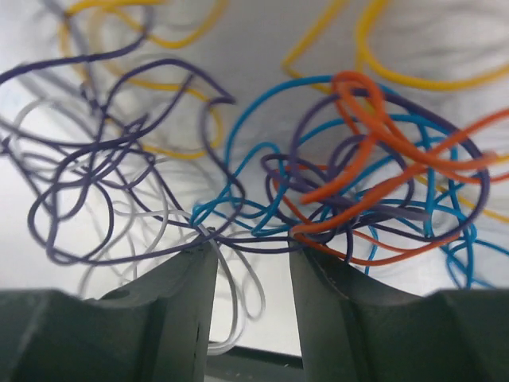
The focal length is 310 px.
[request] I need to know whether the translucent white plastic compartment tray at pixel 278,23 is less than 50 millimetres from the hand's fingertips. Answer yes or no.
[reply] No
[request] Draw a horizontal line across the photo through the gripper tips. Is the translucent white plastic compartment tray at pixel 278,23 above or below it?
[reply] Above
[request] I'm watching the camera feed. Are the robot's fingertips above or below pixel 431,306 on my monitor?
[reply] Above
